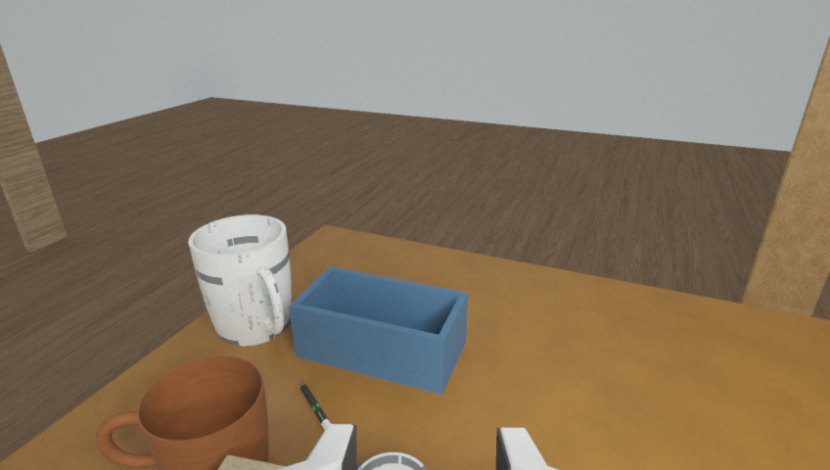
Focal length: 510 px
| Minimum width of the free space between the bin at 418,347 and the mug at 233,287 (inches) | 0.2 |
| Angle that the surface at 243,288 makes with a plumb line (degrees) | 2 |
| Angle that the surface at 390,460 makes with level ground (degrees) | 83 |
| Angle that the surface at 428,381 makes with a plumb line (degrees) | 0 |
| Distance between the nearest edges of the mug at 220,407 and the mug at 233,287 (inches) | 3.3 |
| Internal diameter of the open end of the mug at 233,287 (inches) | 3.5 |
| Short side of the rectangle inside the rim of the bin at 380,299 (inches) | 2.7 |
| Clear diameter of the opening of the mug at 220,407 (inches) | 3.3 |
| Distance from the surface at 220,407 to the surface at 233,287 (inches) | 4.7 |
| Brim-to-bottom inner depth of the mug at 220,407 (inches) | 2.8 |
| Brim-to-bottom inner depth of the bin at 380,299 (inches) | 2.2 |
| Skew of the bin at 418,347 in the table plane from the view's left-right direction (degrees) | 20 |
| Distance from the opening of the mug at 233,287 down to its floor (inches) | 4.3 |
